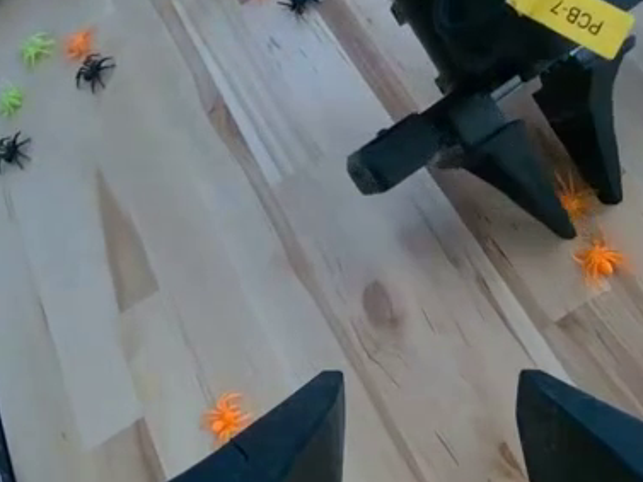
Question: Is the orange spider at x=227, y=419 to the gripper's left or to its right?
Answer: Left.

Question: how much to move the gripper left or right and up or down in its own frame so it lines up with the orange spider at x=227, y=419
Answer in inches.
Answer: Left 4.0 in, then down 4.7 in.

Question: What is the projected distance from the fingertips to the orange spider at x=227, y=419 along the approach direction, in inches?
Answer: 6.9 in.

